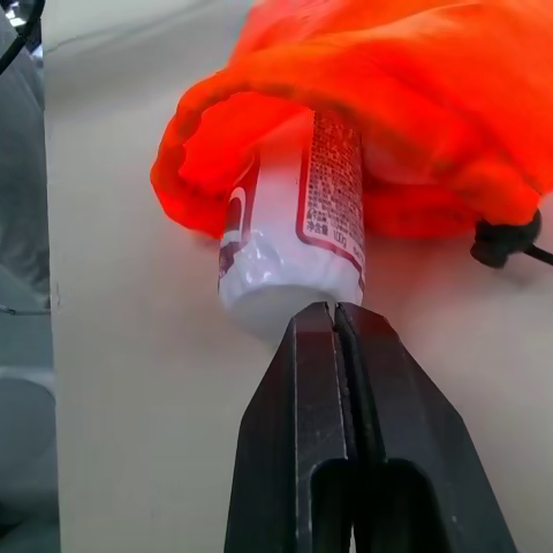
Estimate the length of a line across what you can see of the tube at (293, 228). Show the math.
True span ~ 3.4 cm
Endpoints: (226, 228), (363, 228)
Apparent span = 363 - 226 = 137 px
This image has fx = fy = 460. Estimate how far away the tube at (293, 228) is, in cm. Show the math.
Distance from the camera = focal length * true span / apparent span = 460 * 3.4 / 137 = 11.4 cm
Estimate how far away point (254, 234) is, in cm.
10.9
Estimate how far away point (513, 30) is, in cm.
11.2
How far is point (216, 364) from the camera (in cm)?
12.5
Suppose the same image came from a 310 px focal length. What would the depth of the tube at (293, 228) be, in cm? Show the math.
Distance from the camera = focal length * true span / apparent span = 310 * 3.4 / 137 = 7.7 cm
